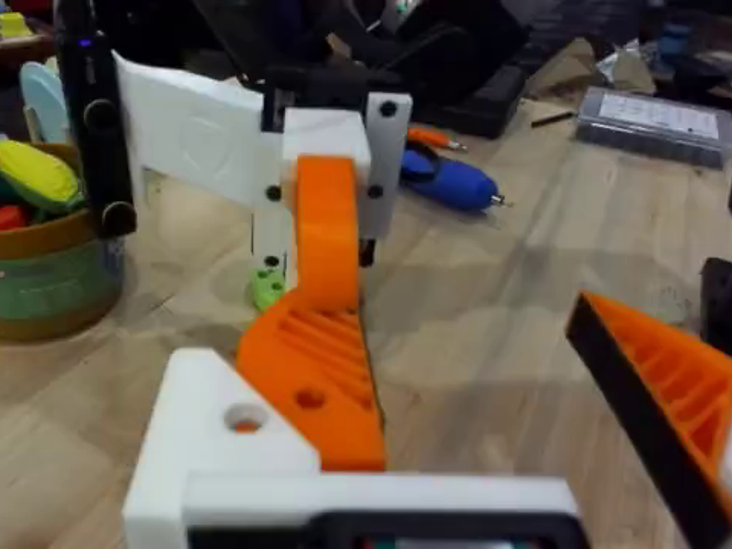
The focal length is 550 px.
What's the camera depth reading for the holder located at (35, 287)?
By my estimate, the holder located at (35, 287) is 35.6 centimetres from the camera.
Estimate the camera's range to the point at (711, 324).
The z-distance from the camera to the point at (711, 324) is 46.6 centimetres.
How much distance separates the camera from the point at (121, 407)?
Seen from the camera, the point at (121, 407) lies at a depth of 34.4 centimetres.
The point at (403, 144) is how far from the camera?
The estimated depth of the point at (403, 144) from the camera is 24.5 centimetres.
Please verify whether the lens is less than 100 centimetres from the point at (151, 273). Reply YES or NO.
YES
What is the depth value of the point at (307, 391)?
The point at (307, 391) has a depth from the camera of 14.9 centimetres.
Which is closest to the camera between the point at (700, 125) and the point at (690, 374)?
Of the point at (690, 374) and the point at (700, 125), the one nearer the lens is the point at (690, 374).
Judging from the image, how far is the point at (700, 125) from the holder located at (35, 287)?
The segment joining the point at (700, 125) and the holder located at (35, 287) has a length of 84.7 centimetres.
